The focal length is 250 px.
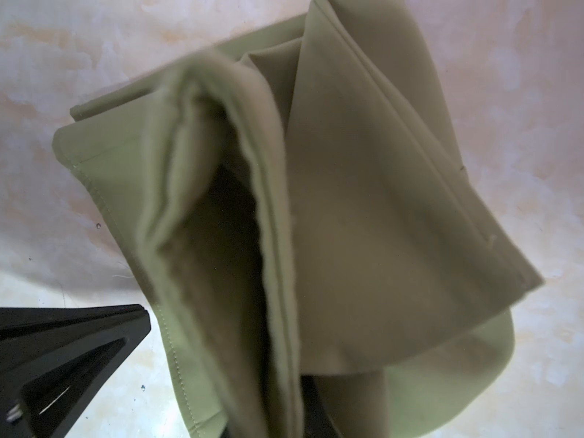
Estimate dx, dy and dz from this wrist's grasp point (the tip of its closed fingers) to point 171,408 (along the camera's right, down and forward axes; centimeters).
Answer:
(-9.3, 9.2, 9.8)

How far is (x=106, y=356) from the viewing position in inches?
5.54

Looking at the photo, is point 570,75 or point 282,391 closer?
point 282,391

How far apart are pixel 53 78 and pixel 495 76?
299 millimetres

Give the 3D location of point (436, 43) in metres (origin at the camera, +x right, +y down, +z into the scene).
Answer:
(0.089, -0.101, 0.154)

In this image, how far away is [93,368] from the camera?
13.7 cm

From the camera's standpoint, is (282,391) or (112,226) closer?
(282,391)

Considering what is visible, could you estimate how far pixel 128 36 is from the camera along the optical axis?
161 mm

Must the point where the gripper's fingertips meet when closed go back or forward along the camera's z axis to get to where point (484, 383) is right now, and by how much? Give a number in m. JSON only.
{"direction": "forward", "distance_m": 0.074}

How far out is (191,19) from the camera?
0.158 meters

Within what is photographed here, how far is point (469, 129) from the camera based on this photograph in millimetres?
159

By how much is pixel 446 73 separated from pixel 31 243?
318mm

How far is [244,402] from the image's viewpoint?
6.5 cm

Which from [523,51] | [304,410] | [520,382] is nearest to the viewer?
[304,410]

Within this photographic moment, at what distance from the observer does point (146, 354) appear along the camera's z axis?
0.189m

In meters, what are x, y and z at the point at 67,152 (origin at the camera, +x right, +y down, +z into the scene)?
(-0.153, -0.042, 0.158)

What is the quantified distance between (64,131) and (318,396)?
0.218 meters

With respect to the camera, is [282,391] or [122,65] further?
[122,65]

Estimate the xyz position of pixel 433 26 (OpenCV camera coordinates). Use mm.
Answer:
(86, -110, 153)

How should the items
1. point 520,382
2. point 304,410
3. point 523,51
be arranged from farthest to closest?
1. point 520,382
2. point 523,51
3. point 304,410

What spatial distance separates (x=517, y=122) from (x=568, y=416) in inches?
7.33

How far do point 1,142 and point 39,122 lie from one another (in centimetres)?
3.6

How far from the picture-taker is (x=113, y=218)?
0.558ft

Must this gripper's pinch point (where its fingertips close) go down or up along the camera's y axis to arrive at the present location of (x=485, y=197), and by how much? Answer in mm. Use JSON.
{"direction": "up", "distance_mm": 62}

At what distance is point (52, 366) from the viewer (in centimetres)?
11.0

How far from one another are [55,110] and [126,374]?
196 mm

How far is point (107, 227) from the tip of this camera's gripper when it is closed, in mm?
162
